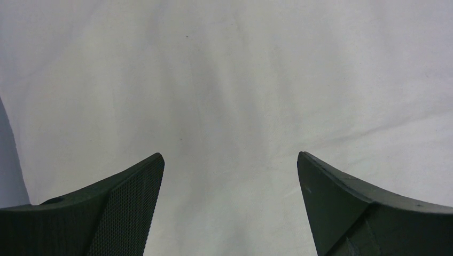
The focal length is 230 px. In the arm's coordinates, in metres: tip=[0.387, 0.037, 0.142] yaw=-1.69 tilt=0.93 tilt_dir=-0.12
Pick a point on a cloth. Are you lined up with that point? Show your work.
Cloth: at (230, 84)
Where the gripper would land if lowered vertically: (229, 150)
Offset right in the image ≈ 0.001 m
Offset up in the image ≈ 0.078 m
Image right, in the arm's axes = (cos(yaw), sin(yaw)) = (cos(-1.69), sin(-1.69)) = (-0.119, -0.993)
Image up, in the arm's axes = (-sin(yaw), cos(yaw)) = (0.993, -0.119)
Move = offset right × image right + offset up × image up = 0.001 × (-0.119, -0.993) + 0.078 × (0.993, -0.119) = (0.077, -0.010) m
New position = tip + move = (0.387, 0.037) + (0.077, -0.010) = (0.464, 0.027) m
Distance to move = √(0.077² + (-0.010)²) = 0.078 m
Lined up (within 0.02 m)? 0.078 ≥ 0.02, so no
